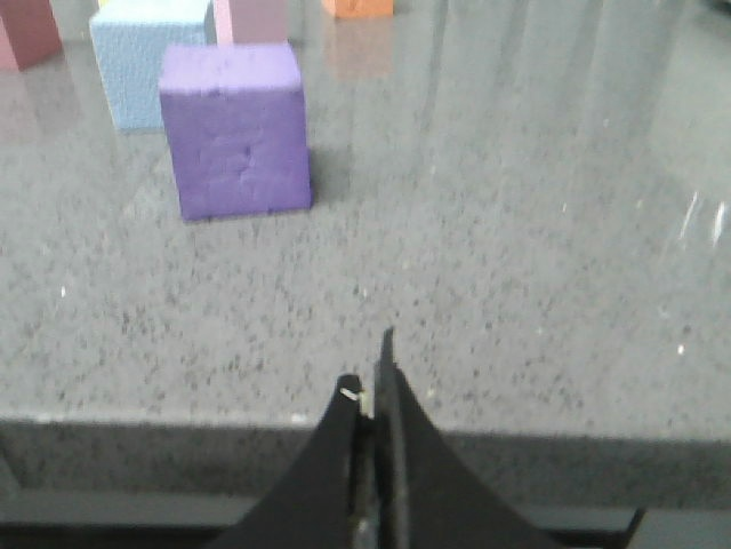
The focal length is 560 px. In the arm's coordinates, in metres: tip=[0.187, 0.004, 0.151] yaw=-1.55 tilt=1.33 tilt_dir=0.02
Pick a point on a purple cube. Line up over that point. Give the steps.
Purple cube: at (232, 100)
Going straight down, the gripper lands at: (380, 538)
Gap right in the image ~ -0.055 m
Gap up in the image ~ 0.149 m
Image right, in the arm's axes = (cos(yaw), sin(yaw)) = (cos(-1.55), sin(-1.55)) = (0.021, -1.000)
Image up, in the arm's axes = (-sin(yaw), cos(yaw)) = (1.000, 0.021)
Move = gap right * image right + gap up * image up = -0.055 * (0.021, -1.000) + 0.149 * (1.000, 0.021) = (0.148, 0.058) m
Goal = tip + move = (0.187, 0.004) + (0.148, 0.058) = (0.335, 0.062) m
Distance to move = sqrt(0.148**2 + 0.058**2) = 0.159 m
Lined up before the move (within 0.02 m)? 0.159 >= 0.02, so no
